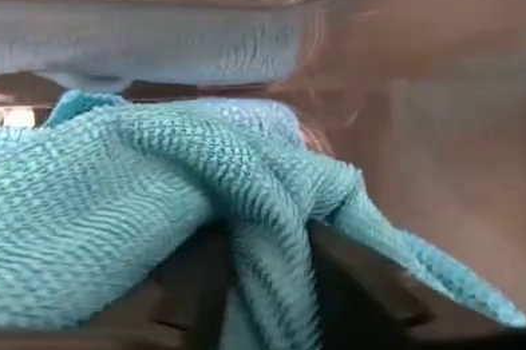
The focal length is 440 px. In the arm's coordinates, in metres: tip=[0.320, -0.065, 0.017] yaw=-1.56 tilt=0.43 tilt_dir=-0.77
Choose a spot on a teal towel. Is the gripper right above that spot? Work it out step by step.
Teal towel: at (58, 221)
Where the gripper would land: (234, 232)
Offset right in the picture ≈ -0.047 m
Offset up in the picture ≈ 0.012 m
Picture right, in the arm's axes = (cos(yaw), sin(yaw)) = (cos(-1.56), sin(-1.56)) = (0.011, -1.000)
Picture up, in the arm's axes = (-sin(yaw), cos(yaw)) = (1.000, 0.011)
Move = offset right * picture right + offset up * picture up = -0.047 * (0.011, -1.000) + 0.012 * (1.000, 0.011) = (0.011, 0.047) m
New position = tip + move = (0.320, -0.065) + (0.011, 0.047) = (0.331, -0.018) m
Length of the move = sqrt(0.011^2 + 0.047^2) = 0.048 m
Lined up (within 0.02 m)? 0.048 >= 0.02, so no
